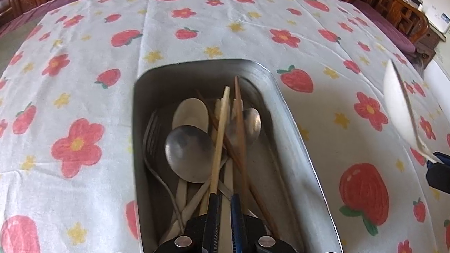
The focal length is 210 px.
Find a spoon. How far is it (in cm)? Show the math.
Location: (187, 148)
Opposite edges: (185, 180), (192, 126)
Span in pixels = √((192 − 185)² + (180 − 126)²) = 54 px
Real span ≈ 4.4 cm
Depth = focal length × real span / span in pixels = 210 × 4.4 / 54 = 17.1 cm
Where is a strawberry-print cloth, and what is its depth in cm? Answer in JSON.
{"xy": [51, 162], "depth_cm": 17.2}
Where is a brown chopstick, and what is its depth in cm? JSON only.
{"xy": [210, 114], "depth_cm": 19.5}
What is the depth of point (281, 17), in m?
0.358
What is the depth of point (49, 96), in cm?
21.2
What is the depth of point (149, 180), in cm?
17.1
